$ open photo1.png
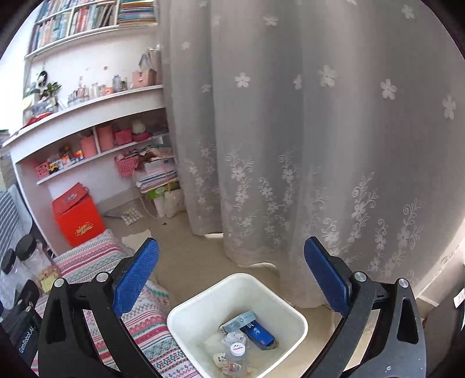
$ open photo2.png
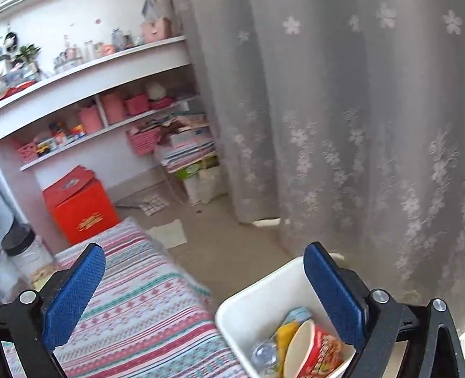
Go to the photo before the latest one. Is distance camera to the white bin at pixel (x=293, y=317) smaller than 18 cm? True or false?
False.
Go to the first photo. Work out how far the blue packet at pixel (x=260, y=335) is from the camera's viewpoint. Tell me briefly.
It's about 39.1 cm away.
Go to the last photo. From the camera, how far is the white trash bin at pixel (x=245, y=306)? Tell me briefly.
40.7 cm from the camera.
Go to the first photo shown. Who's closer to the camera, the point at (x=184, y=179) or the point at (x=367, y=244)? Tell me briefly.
The point at (x=367, y=244).
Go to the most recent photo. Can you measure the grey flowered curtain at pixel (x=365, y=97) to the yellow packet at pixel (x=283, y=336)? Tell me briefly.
They're about 50.8 cm apart.
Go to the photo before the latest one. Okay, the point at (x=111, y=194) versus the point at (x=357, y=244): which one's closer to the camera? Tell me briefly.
It's the point at (x=357, y=244).
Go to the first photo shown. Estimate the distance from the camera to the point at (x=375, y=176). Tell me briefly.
Depth: 26.1 cm.
